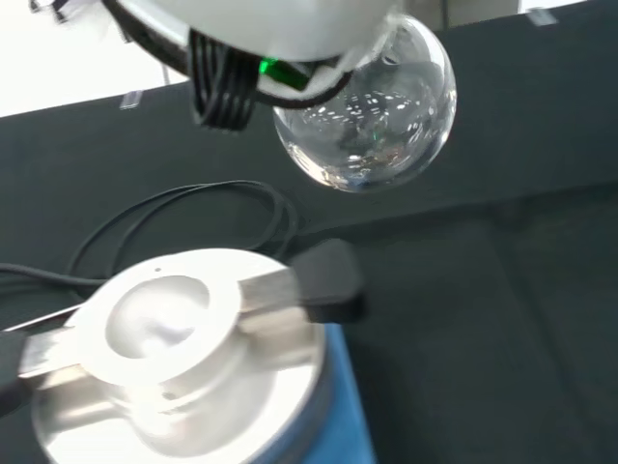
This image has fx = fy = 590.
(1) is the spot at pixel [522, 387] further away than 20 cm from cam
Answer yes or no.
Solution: Yes
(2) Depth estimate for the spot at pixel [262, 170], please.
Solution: 55.5 cm
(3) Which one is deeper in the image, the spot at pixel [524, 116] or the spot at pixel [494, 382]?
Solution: The spot at pixel [524, 116]
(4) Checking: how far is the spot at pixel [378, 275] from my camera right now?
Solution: 43.3 cm
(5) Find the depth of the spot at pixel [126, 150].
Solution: 61.8 cm
